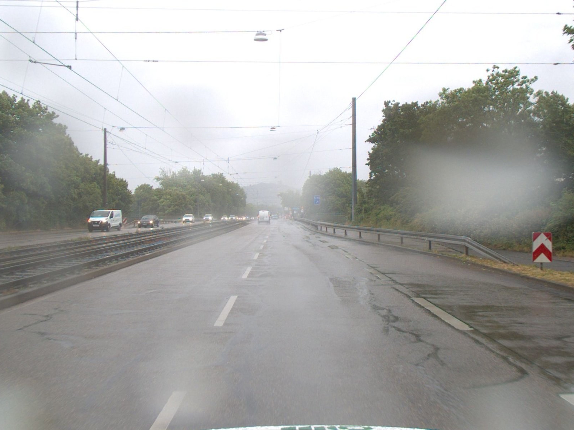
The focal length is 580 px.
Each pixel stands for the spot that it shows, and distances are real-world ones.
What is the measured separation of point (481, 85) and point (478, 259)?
20783 mm

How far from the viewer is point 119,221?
187 feet

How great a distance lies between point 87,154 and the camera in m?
77.1

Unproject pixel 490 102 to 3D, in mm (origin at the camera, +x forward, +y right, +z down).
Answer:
(32798, 11583, -6133)

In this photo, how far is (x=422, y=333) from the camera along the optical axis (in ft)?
25.6

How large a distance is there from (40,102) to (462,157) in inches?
1767

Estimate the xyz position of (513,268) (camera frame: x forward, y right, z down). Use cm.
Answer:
(1595, 627, 141)

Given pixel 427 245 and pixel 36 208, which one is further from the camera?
pixel 36 208

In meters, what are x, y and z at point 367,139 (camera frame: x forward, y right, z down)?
(49.51, 6.94, -6.18)

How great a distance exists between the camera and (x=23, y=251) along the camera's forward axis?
876 inches

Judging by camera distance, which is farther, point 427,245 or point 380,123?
point 380,123

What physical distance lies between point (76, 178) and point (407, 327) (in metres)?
57.5

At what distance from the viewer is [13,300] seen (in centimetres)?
941

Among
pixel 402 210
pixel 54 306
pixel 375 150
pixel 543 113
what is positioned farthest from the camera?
pixel 375 150

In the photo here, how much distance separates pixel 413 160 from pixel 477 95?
69.0 ft

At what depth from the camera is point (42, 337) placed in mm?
7154

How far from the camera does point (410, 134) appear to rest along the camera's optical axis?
49.3 meters

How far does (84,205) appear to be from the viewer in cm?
6358

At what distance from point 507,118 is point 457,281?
78.1 feet

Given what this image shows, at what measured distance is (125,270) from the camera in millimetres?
15616

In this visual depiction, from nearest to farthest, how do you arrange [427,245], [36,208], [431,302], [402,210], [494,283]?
[431,302] → [494,283] → [427,245] → [402,210] → [36,208]

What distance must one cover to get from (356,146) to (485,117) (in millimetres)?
23375
